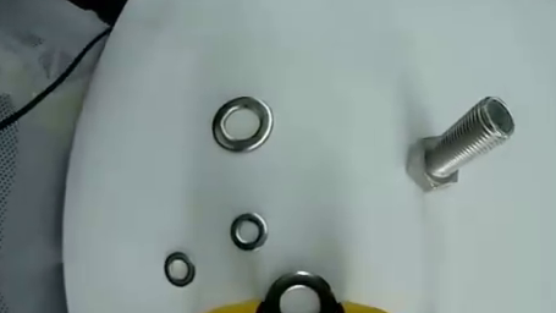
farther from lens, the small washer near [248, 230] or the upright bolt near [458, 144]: The small washer.
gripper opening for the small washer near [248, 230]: 0.019 m.
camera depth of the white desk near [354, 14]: 0.164 m.
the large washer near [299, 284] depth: 0.123 m.
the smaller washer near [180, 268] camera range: 0.127 m.
